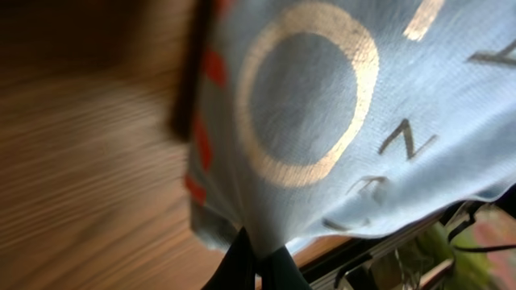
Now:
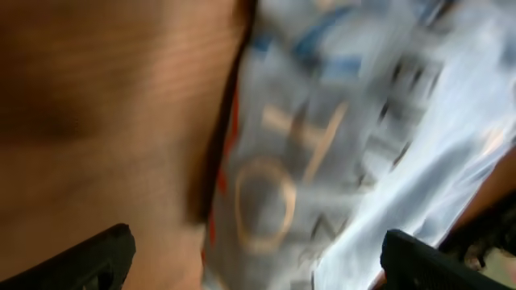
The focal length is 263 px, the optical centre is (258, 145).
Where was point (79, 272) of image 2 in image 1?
on the gripper
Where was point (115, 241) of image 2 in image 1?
on the gripper
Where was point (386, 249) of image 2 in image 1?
on the gripper
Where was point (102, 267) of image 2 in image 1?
on the gripper
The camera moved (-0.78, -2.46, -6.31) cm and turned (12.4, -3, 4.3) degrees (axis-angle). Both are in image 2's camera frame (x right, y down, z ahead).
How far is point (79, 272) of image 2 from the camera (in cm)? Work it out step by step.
Same point in image 1: it moves with the camera, so can't triangulate
Depth ≈ 6.7 cm
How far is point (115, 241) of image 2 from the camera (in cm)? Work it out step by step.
Same point in image 1: it moves with the camera, so can't triangulate
Depth ≈ 8.3 cm
